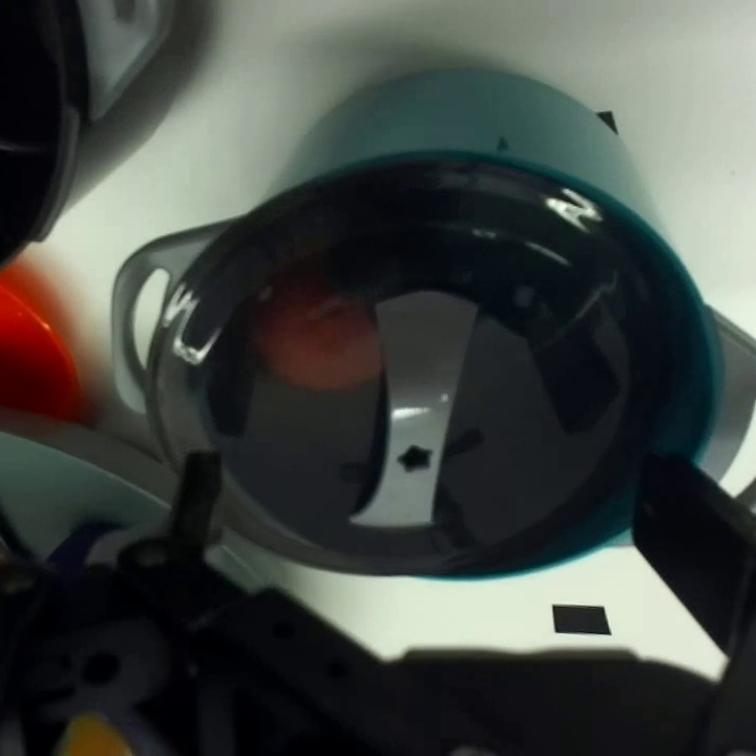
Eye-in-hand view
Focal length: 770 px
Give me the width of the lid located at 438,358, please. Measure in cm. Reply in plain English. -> My estimate is 11.3 centimeters.
